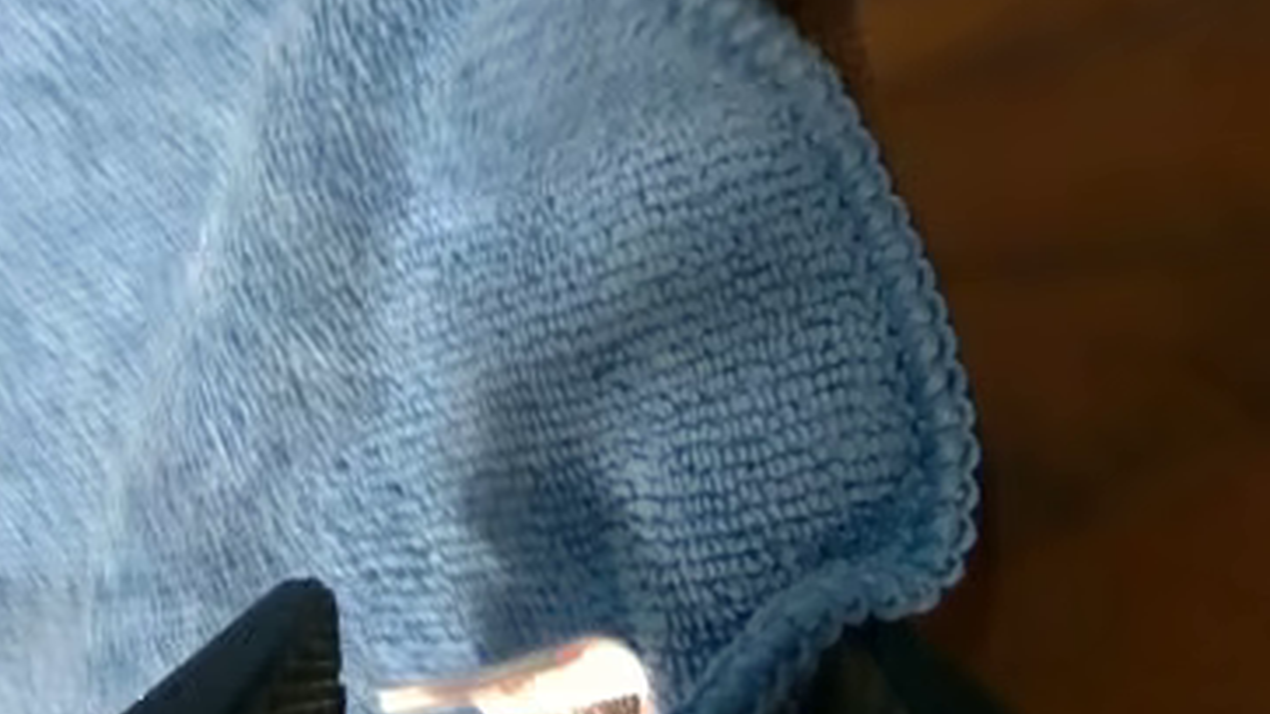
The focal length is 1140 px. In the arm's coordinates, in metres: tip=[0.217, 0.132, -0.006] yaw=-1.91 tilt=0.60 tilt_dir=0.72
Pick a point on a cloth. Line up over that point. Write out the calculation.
Cloth: at (197, 201)
Where the gripper would land: (627, 636)
Error right in the image ≈ -0.063 m
Error up in the image ≈ 0.035 m
Image right, in the arm's axes = (cos(yaw), sin(yaw)) = (cos(-1.91), sin(-1.91)) = (-0.333, -0.943)
Image up, in the arm's axes = (-sin(yaw), cos(yaw)) = (0.943, -0.333)
Move = error right * image right + error up * image up = -0.063 * (-0.333, -0.943) + 0.035 * (0.943, -0.333) = (0.054, 0.048) m
Goal = tip + move = (0.217, 0.132) + (0.054, 0.048) = (0.271, 0.180) m
Length of the move = sqrt(0.054^2 + 0.048^2) = 0.072 m
Lined up before the move (within 0.02 m)? 0.072 >= 0.02, so no
